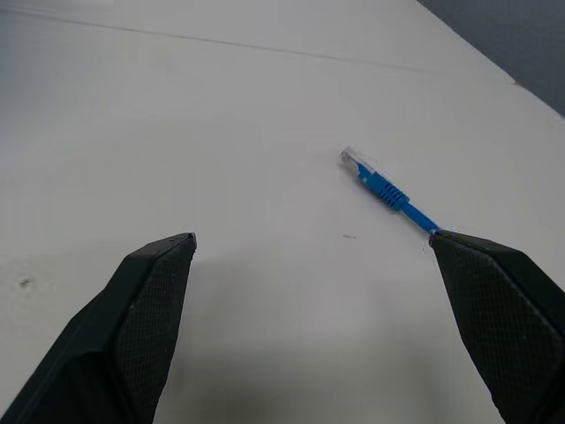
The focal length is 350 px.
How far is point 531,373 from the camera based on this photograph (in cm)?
6.2

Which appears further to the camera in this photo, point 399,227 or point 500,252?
point 399,227

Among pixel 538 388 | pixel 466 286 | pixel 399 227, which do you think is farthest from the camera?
pixel 399 227

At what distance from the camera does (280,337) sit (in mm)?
113

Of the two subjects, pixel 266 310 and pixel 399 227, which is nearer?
pixel 266 310

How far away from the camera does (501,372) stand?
0.069 meters

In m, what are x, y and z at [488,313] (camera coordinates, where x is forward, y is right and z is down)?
(0.074, 0.046, 0.022)

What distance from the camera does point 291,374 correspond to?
0.107 meters

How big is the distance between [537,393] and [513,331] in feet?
0.035

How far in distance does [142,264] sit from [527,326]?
0.076 meters

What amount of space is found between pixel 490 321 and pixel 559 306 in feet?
0.048

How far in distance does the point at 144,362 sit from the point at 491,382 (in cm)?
7.2

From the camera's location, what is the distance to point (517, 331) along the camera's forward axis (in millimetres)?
66

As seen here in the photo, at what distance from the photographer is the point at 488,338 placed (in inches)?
2.91

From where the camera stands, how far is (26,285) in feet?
0.363

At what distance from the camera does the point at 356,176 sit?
0.191 metres

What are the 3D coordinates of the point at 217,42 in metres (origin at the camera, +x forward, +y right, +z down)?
(0.259, -0.045, -0.128)
